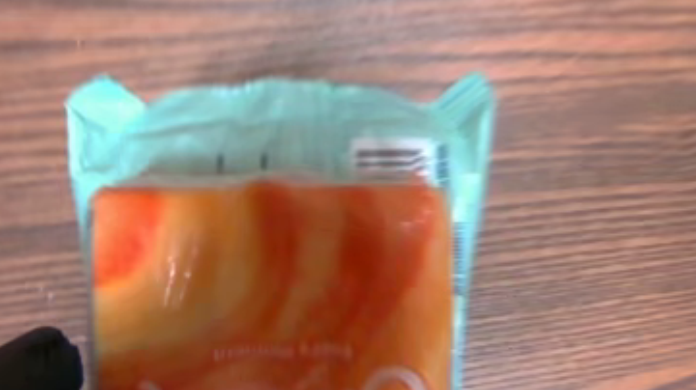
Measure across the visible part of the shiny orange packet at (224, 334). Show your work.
Physical size ≈ 5.0 cm
Endpoints: (95, 334), (451, 334)
Size in pixels = 451 - 95 = 356 px
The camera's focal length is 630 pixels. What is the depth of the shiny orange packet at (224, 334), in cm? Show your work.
Distance = focal length · physical size / size in pixels = 630 · 5.0 / 356 = 8.8 cm
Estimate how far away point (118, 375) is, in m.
0.085
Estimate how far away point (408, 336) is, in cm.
9.1
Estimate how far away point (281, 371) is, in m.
0.087
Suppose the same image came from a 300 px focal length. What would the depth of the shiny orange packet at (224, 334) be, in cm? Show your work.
Distance = focal length · physical size / size in pixels = 300 · 5.0 / 356 = 4.2 cm
